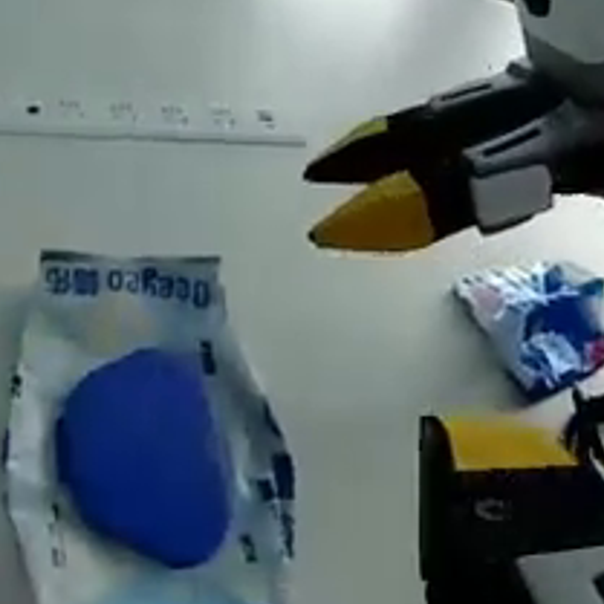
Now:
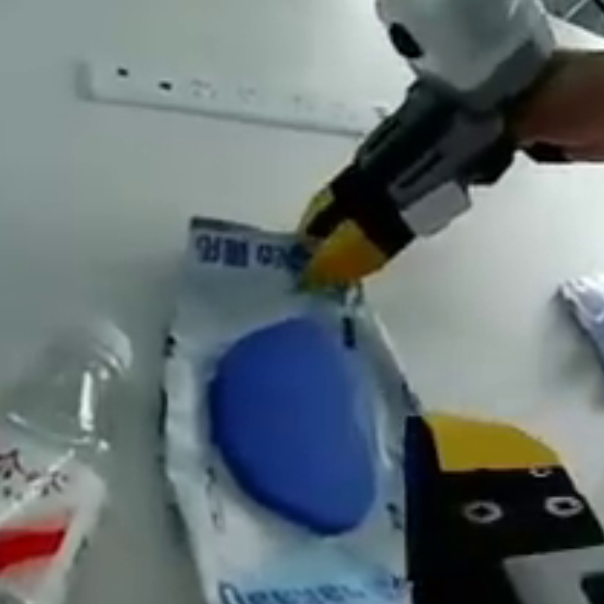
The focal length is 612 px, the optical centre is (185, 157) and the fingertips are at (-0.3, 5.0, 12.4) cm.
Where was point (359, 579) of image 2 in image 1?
out of view
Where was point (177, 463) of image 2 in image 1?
[19, 501]
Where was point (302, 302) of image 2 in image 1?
[158, 328]
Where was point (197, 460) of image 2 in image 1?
[42, 497]
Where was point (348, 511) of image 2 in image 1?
[198, 543]
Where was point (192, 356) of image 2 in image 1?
[39, 393]
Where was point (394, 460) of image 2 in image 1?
[254, 488]
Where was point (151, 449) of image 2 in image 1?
out of view
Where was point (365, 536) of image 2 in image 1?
[218, 568]
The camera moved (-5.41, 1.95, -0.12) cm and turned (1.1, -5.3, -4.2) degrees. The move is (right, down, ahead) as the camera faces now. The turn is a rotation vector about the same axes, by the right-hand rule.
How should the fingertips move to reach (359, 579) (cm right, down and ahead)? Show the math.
In image 1: out of view, so can't triangulate
Estimated depth ≈ 18.8 cm
Right of the camera ≈ 6.8 cm
Down from the camera ≈ 16.3 cm
Offset = (right, down, depth) - fingertips = (6.8, 16.3, 18.8) - (-0.3, 5.0, 12.4) = (7.1, 11.3, 6.4) cm
Between the fingers? no
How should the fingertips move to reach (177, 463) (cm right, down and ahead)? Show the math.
In image 1: (19, 501)
Lens distortion: too large to triangulate
Estimated depth ≈ 21.8 cm
Right of the camera ≈ -0.3 cm
Down from the camera ≈ 12.0 cm
Offset = (right, down, depth) - fingertips = (-0.3, 12.0, 21.8) - (-0.3, 5.0, 12.4) = (0.0, 7.0, 9.4) cm
Between the fingers? no
